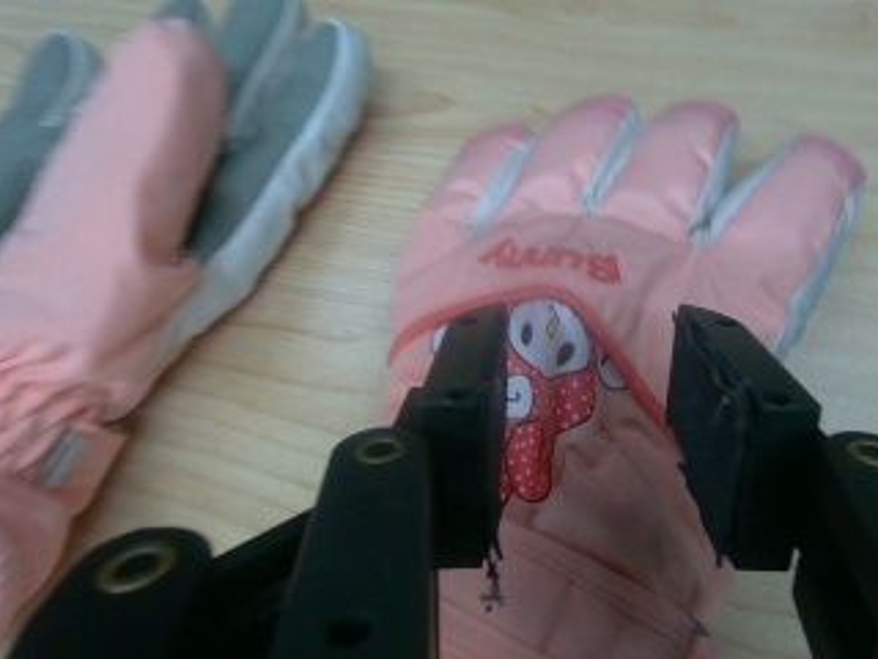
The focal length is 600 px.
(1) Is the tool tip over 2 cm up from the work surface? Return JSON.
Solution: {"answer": true}
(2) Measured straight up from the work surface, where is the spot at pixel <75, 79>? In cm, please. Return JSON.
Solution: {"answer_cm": 1.6}
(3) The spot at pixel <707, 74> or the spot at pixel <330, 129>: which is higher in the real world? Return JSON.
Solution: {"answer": "spot at pixel <330, 129>"}
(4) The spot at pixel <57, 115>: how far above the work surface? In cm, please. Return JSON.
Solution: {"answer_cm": 1.7}
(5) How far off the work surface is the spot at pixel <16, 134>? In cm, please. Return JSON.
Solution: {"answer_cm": 2.2}
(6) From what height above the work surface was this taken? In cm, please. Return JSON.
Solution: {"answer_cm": 15.7}
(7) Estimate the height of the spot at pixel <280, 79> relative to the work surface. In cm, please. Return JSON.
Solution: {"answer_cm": 2.6}
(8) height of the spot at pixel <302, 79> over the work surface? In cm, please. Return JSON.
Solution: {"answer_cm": 2.8}
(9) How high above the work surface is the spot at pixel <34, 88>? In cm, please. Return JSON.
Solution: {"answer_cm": 1.5}
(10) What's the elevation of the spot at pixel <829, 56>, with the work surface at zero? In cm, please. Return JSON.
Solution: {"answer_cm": 0.0}
